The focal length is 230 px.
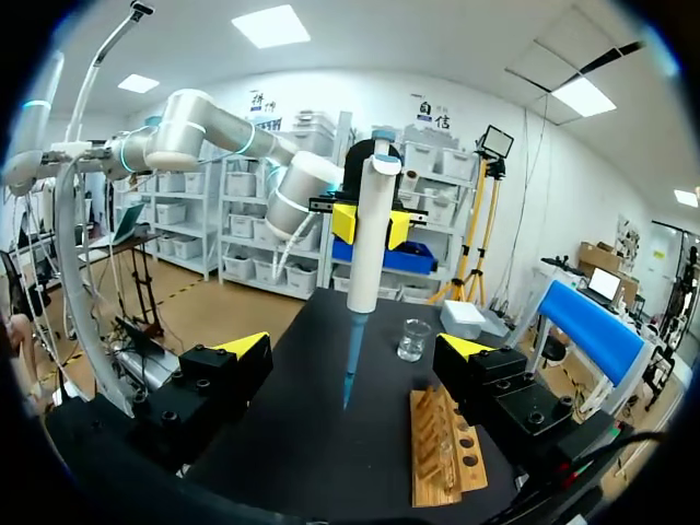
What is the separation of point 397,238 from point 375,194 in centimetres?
4.4

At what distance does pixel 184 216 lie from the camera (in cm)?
252.7

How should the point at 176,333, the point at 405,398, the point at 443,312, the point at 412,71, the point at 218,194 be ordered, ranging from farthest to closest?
the point at 218,194 > the point at 412,71 > the point at 176,333 > the point at 443,312 > the point at 405,398

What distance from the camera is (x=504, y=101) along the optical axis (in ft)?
5.995

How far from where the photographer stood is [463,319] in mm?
579

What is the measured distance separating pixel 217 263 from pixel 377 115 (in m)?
2.488

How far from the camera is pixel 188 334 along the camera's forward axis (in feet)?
4.484

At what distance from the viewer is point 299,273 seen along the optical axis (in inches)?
82.59

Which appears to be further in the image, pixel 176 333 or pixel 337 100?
pixel 337 100

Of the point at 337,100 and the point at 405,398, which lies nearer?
the point at 405,398

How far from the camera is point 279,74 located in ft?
6.927

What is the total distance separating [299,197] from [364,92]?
2.375 m

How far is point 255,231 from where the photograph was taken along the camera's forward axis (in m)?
2.070

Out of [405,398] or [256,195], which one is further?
[256,195]

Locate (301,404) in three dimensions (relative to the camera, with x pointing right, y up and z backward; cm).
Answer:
(-9.3, -25.8, -33.3)

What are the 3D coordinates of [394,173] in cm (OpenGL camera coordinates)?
(2.6, 5.4, -14.4)

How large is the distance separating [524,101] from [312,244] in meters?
2.900

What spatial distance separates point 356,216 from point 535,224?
293.7 cm

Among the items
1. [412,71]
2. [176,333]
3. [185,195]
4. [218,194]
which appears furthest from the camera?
[218,194]

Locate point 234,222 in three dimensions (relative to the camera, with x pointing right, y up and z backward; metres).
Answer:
(-1.234, 0.336, -2.134)

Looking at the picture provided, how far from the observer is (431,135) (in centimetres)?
208.5

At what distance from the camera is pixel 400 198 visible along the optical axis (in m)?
1.714

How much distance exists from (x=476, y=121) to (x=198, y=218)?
3679mm
